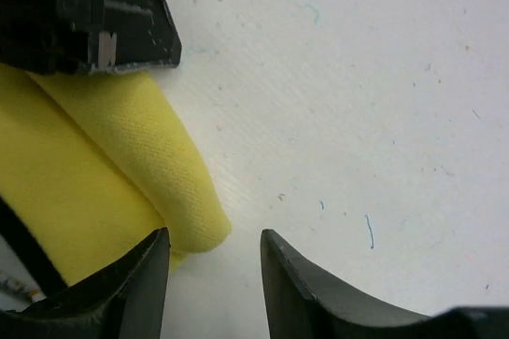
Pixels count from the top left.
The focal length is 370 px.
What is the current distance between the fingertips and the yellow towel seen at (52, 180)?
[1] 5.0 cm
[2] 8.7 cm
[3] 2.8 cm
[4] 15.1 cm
[2]
